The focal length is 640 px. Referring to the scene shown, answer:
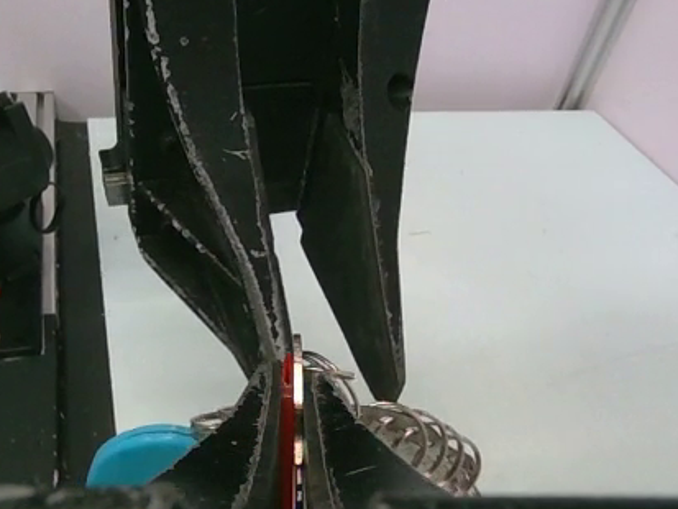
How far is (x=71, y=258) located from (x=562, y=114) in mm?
697

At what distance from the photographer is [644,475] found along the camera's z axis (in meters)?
0.478

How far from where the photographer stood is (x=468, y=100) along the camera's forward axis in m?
0.951

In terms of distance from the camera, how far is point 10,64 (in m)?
0.717

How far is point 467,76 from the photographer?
0.925 metres

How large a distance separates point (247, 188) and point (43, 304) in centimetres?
41.1

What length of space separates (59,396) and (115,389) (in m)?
0.039

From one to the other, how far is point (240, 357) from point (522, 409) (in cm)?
38.7

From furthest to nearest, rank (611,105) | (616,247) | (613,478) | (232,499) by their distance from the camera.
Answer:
(611,105) > (616,247) > (613,478) > (232,499)

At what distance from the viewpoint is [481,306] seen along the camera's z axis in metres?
0.596

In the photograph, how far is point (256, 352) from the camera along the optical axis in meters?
0.167

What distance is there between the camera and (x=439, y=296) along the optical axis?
596mm

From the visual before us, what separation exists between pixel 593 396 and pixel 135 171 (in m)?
0.460

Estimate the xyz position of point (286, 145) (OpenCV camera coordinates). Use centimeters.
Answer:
(-1.6, -3.2, 19.3)

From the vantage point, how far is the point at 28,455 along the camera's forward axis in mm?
397

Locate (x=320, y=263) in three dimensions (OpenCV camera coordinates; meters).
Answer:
(-0.006, 0.003, 0.198)

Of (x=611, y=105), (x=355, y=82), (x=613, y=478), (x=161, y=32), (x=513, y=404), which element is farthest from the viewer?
(x=611, y=105)

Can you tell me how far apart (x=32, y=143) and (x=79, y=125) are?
293 mm

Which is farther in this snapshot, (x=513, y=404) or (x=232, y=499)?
(x=513, y=404)

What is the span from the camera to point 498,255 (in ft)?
2.160

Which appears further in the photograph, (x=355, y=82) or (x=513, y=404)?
(x=513, y=404)

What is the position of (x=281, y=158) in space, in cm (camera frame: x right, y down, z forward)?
(-1.8, -2.9, 19.6)
